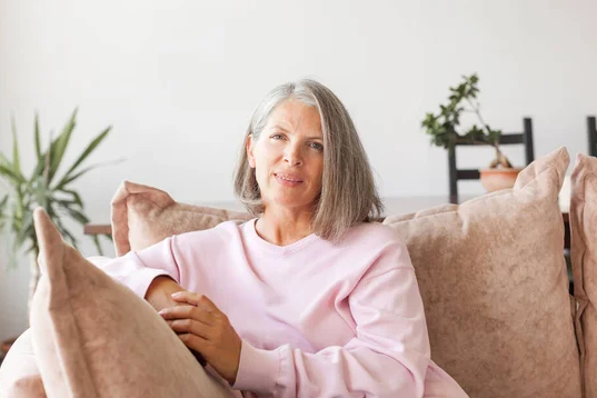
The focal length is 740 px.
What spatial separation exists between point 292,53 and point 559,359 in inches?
93.7

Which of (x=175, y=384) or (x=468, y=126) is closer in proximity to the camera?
(x=175, y=384)

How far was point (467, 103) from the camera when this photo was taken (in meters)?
3.66

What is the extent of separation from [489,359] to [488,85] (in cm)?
234

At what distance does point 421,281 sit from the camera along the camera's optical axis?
1.58 metres

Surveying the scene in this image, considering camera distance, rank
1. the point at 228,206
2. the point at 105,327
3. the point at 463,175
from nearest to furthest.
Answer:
the point at 105,327
the point at 228,206
the point at 463,175

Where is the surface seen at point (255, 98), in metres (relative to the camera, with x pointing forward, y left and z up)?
(3.62, 0.21, 0.49)

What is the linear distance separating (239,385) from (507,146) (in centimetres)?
273

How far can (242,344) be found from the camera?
1241mm

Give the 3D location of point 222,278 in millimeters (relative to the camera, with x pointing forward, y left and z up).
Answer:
(1509, 154, -162)

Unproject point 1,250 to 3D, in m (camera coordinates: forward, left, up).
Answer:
(3.54, 1.41, -0.25)

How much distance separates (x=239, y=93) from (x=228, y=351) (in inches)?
99.4

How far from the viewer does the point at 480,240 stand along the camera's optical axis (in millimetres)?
1575

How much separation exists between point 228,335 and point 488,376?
0.63 meters

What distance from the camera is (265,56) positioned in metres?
3.62

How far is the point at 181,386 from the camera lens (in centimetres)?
106

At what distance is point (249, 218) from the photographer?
5.76ft

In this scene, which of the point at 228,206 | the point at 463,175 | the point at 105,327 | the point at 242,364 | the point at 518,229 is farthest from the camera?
the point at 463,175

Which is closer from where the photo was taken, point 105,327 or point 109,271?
point 105,327

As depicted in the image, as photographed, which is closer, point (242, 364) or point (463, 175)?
point (242, 364)

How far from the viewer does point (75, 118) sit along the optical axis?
11.3ft

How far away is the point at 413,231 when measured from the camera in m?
1.62

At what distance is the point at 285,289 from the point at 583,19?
9.33 ft
